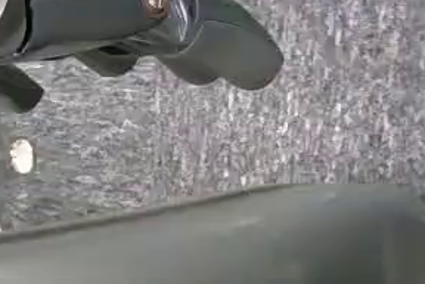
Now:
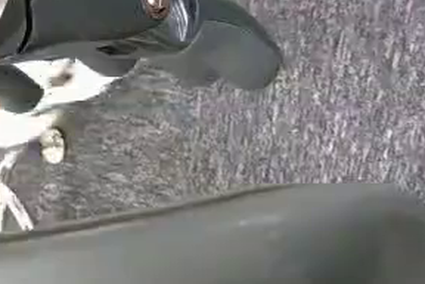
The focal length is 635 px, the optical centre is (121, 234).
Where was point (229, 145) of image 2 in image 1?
[190, 136]
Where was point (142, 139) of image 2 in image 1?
[107, 140]
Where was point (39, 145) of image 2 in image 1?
[8, 156]
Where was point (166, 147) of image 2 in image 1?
[130, 144]
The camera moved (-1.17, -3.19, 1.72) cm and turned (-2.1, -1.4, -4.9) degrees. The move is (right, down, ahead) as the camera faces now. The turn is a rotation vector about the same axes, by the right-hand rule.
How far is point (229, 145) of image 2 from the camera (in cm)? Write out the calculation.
Match in image 1: (190, 136)
Lens distortion: small
Without the rotation = (190, 136) rotated by (2.1, 1.4, 4.9) degrees = (215, 119)
Parallax in y = 119 − 145 = -26 px
Pixels from centre = 119 − 234 = -115 px
Depth = (focal length × move down − pixels from centre × move ahead) / parallax = (635 × (-3.19) − (-115) × 1.72) / (-26) = (-2025.65 − (-197.8)) / (-26) = -1827.85 / (-26) = 70.3 cm
